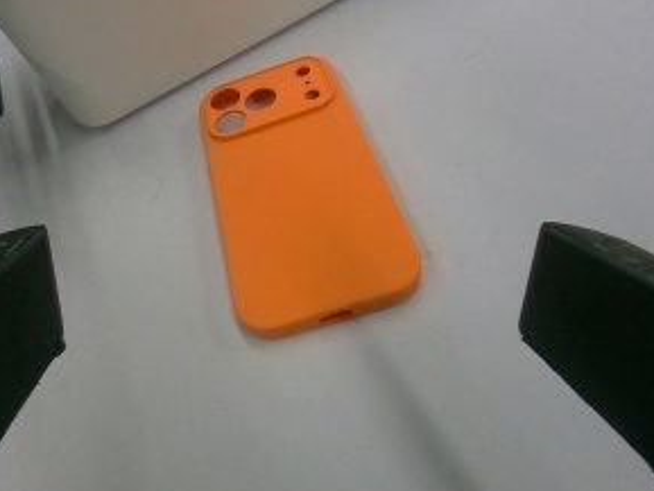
1. What's the z-distance of the bin from the camera? In millimeters, please. Return JSON.
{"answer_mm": 261}
2. What's the minimum gripper opening that fits around the case? In millimeters, please. Return JSON.
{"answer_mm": 74}
